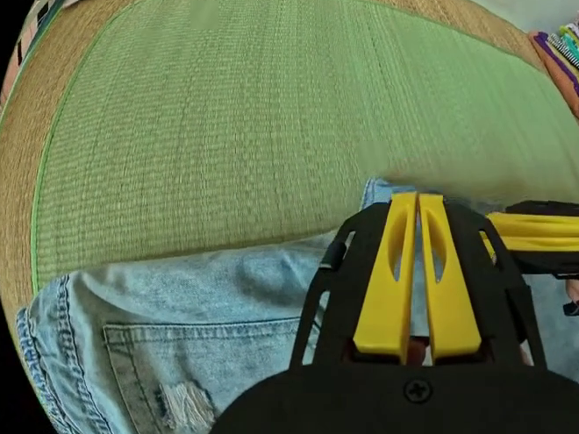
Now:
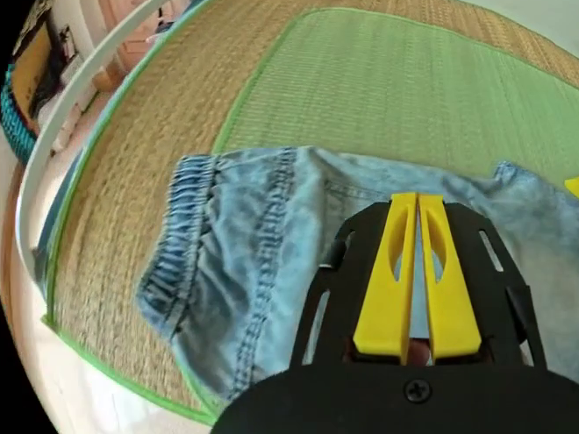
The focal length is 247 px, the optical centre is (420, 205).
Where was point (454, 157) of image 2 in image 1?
[294, 190]
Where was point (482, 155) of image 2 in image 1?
[340, 173]
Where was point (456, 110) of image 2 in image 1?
[297, 105]
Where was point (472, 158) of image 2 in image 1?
[324, 183]
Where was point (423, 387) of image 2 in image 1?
on the gripper
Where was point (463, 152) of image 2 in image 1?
[308, 176]
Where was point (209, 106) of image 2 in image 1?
out of view
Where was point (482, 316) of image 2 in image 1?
on the gripper
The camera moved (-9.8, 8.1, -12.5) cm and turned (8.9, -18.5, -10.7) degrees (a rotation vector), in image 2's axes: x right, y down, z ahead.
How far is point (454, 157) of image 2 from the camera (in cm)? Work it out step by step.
In image 1: (294, 190)
Lens distortion: too large to triangulate
Depth: about 37.5 cm
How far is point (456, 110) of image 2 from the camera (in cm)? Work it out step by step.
In image 1: (297, 105)
Lens distortion: too large to triangulate
Depth: about 41.9 cm
